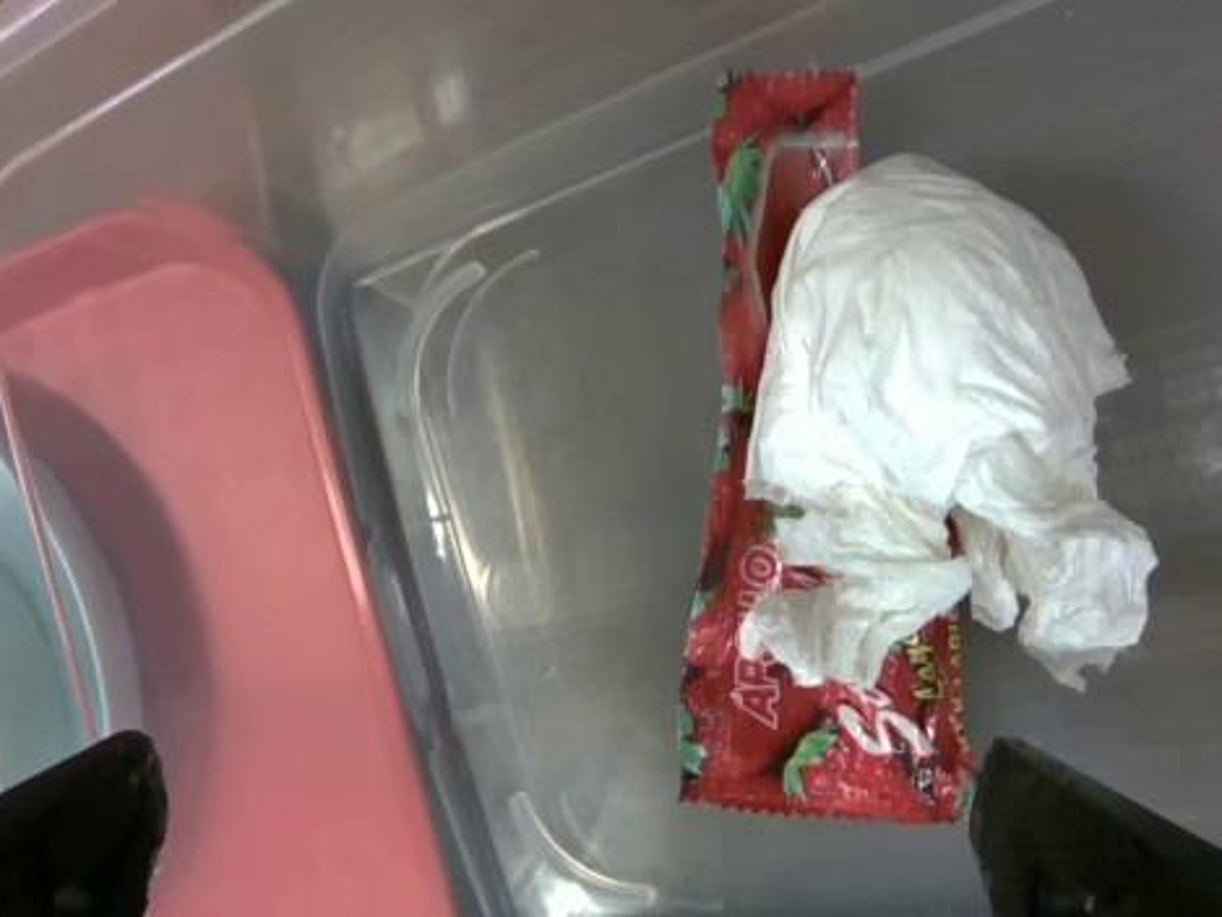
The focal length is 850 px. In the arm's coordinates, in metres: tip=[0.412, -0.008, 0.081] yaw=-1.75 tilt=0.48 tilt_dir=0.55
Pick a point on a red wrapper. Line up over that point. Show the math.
Red wrapper: at (832, 751)
Spot straight below the gripper: (689, 622)
Offset right in the image ≈ 0.027 m
Offset up in the image ≈ -0.022 m
Image right, in the arm's axes = (cos(yaw), sin(yaw)) = (cos(-1.75), sin(-1.75)) = (-0.178, -0.984)
Image up, in the arm's axes = (-sin(yaw), cos(yaw)) = (0.984, -0.178)
Move = offset right × image right + offset up × image up = 0.027 × (-0.178, -0.984) + (-0.022) × (0.984, -0.178) = (-0.026, -0.023) m
Target = tip + move = (0.412, -0.008) + (-0.026, -0.023) = (0.386, -0.031) m
Length of the move = √((-0.026)² + (-0.023)²) = 0.035 m
Lined up to begin with (within 0.02 m)? 0.035 ≥ 0.02, so no
